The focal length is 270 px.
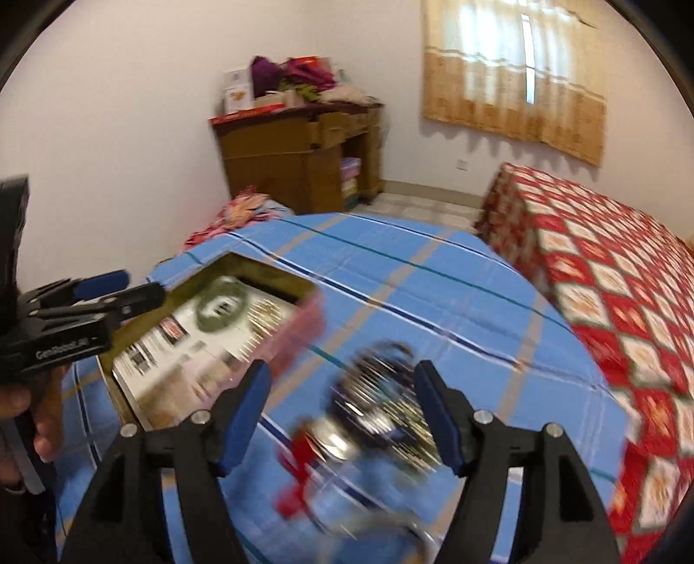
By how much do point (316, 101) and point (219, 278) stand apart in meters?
1.416

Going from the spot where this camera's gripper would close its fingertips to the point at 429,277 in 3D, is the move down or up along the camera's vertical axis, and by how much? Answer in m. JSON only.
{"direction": "up", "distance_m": 0.057}

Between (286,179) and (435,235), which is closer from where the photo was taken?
(435,235)

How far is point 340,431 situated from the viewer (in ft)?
0.538

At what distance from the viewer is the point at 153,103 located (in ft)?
2.369

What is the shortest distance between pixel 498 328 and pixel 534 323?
4.4cm

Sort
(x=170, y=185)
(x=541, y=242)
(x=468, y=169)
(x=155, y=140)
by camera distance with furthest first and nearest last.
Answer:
(x=468, y=169) → (x=170, y=185) → (x=155, y=140) → (x=541, y=242)

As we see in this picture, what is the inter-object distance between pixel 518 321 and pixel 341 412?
7.52 inches

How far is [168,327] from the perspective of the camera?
249 millimetres

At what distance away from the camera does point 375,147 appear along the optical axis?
1.789m

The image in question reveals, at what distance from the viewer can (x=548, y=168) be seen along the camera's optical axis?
1394mm

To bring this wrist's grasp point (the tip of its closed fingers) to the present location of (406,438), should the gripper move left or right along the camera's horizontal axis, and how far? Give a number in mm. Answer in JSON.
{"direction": "right", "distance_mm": 44}

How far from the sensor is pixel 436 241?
1.125 feet

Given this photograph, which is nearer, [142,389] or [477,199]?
[142,389]

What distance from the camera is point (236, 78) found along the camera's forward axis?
89.9 cm

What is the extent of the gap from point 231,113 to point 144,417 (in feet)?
4.502

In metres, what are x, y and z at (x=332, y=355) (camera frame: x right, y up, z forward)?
(-0.006, -0.052, 0.228)

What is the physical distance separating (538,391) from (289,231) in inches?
14.71

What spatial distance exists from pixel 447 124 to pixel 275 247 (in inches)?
76.85

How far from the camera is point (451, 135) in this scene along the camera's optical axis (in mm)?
1625

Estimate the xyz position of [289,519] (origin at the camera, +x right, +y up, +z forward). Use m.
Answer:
(-0.032, -0.142, 0.123)

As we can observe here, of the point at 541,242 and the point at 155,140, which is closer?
the point at 541,242

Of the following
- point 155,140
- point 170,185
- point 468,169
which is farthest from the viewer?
point 468,169

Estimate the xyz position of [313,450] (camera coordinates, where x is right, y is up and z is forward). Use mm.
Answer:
(-17, -103, 156)

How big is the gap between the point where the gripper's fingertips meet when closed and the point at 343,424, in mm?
63

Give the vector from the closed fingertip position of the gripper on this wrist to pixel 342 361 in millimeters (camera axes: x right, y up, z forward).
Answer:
(2, -19, 93)

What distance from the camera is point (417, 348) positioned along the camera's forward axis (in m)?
0.222
